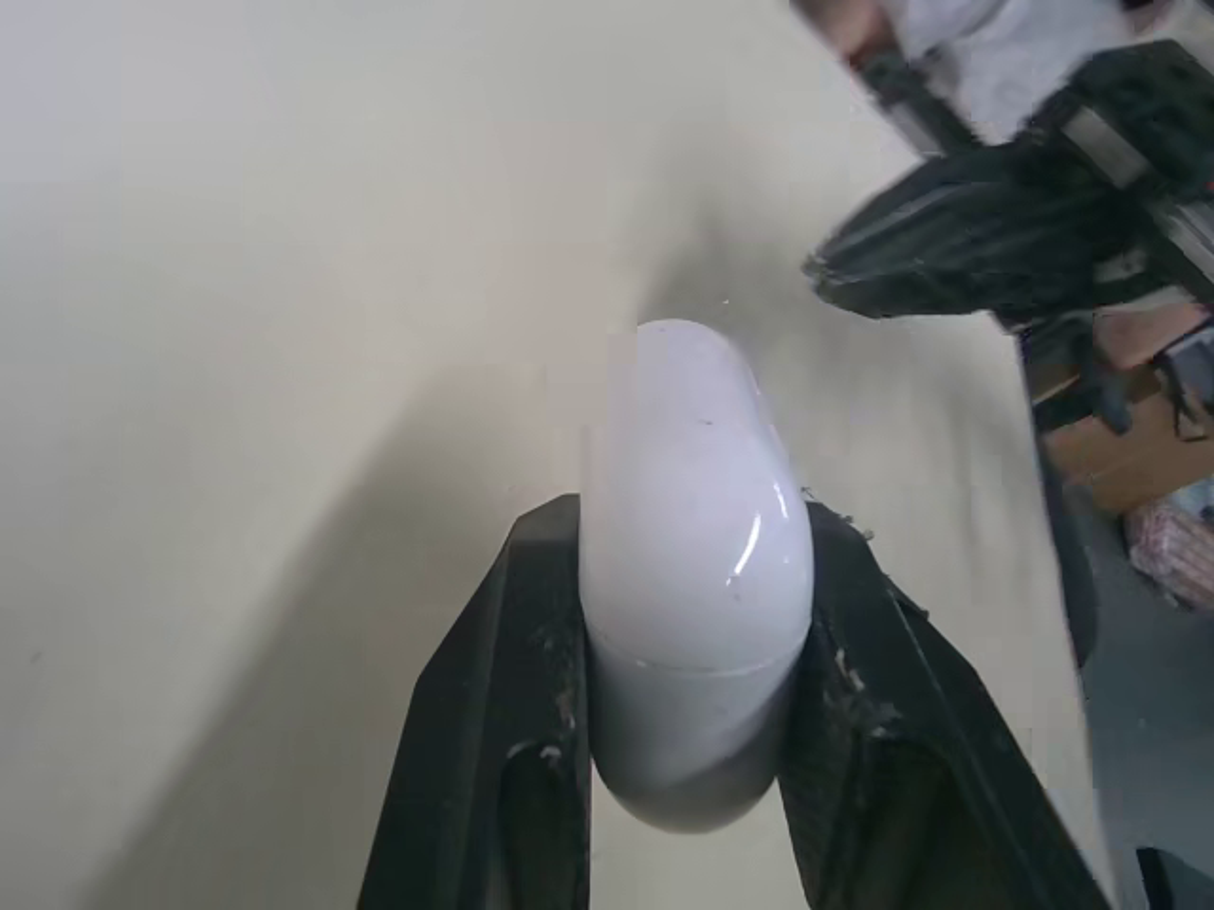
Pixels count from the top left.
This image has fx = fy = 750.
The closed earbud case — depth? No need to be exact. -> roughly 6 centimeters
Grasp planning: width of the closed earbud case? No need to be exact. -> roughly 2 centimeters
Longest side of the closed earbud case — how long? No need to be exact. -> roughly 5 centimeters
